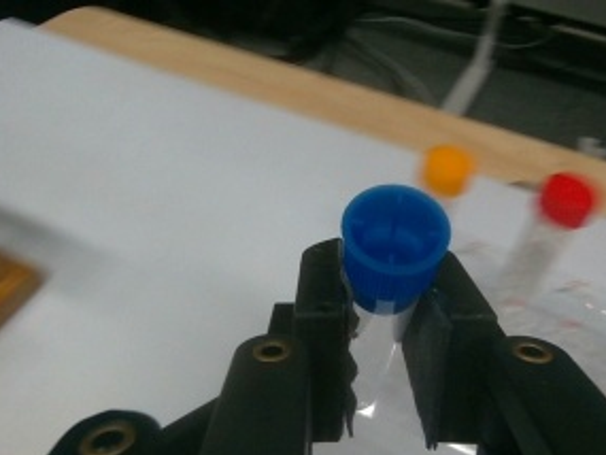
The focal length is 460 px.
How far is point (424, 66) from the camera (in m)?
1.65
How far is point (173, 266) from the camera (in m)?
0.29
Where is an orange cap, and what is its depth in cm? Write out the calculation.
Pixel: (447, 173)
Opposite edges: (422, 171), (473, 171)
Size in the image = 473 - 422 = 51 px
True size: about 2.0 cm
Distance from the camera = focal length * true size / size in the image = 460 * 2.0 / 51 = 18.0 cm
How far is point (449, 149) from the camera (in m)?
0.19
